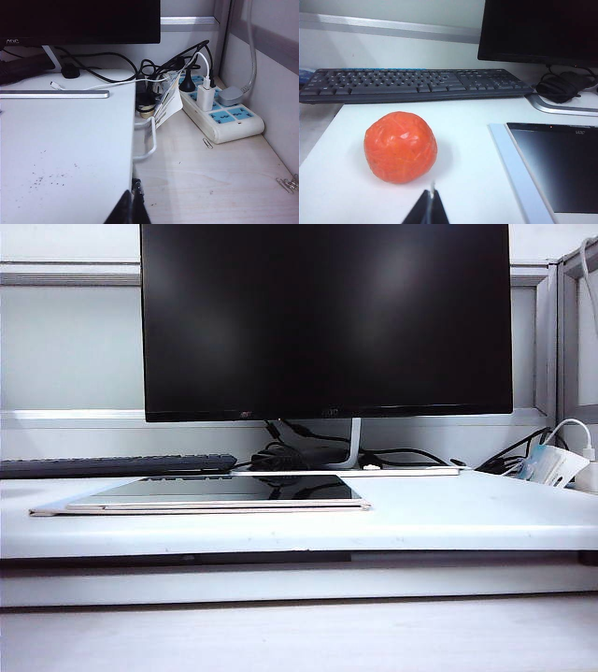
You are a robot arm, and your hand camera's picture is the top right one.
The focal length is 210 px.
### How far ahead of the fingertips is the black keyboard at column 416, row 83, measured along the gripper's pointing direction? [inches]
12.8

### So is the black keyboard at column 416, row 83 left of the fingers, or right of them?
left

